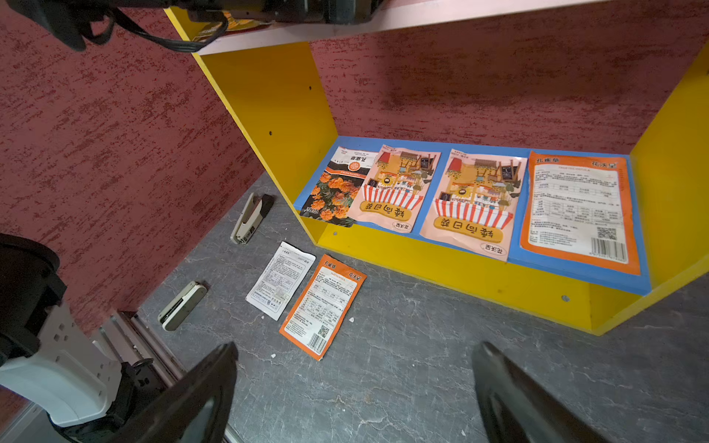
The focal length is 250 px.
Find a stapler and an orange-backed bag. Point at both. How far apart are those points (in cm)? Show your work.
Stapler: pixel (259, 205), depth ≈ 68.8 cm
Orange-backed bag: pixel (579, 209), depth ≈ 32.1 cm
Offset in the image plane ≈ 54.8 cm
Depth offset = 68.8 − 32.1 = 36.7 cm
Total distance = √(offset in the image plane² + depth offset²) = √(54.8² + 36.7²) = 66.0 cm
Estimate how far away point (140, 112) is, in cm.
58.1
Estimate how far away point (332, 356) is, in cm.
43.6
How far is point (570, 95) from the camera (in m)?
0.458
